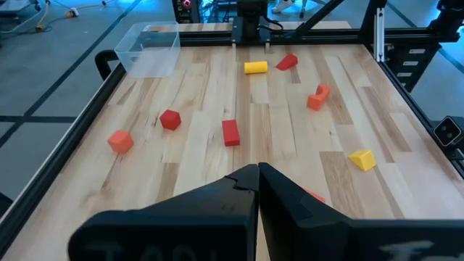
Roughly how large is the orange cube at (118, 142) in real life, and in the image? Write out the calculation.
True size: about 4.5 cm
Endpoints: (112, 149), (129, 133)
Size in pixels = sqrt((129 - 112)^2 + (149 - 133)^2) = 23 px
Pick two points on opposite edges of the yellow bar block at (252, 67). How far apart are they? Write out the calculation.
True size: about 6.1 cm
Endpoints: (244, 68), (267, 66)
Size in pixels = sqrt((267 - 244)^2 + (68 - 66)^2) = 23 px
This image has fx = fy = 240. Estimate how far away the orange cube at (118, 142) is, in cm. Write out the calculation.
Distance = focal length * true size / size in pixels = 240 * 4.5 / 23 = 47.0 cm
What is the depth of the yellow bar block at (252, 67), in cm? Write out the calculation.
Distance = focal length * true size / size in pixels = 240 * 6.1 / 23 = 63.7 cm
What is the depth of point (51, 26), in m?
3.031
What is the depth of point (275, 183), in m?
0.082
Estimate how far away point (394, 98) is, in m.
0.560
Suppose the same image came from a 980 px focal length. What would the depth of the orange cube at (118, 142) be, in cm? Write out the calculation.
Distance = focal length * true size / size in pixels = 980 * 4.5 / 23 = 191.7 cm
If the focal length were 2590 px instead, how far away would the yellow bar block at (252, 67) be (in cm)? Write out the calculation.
Distance = focal length * true size / size in pixels = 2590 * 6.1 / 23 = 686.9 cm
